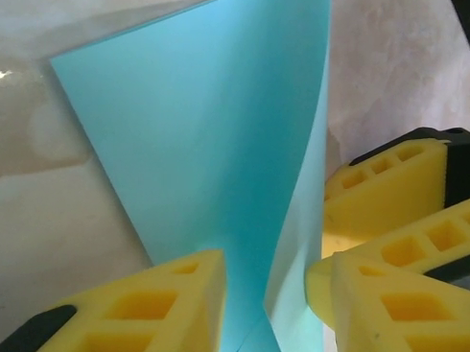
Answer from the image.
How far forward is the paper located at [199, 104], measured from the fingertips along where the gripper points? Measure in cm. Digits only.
2.6
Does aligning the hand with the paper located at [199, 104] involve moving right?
No
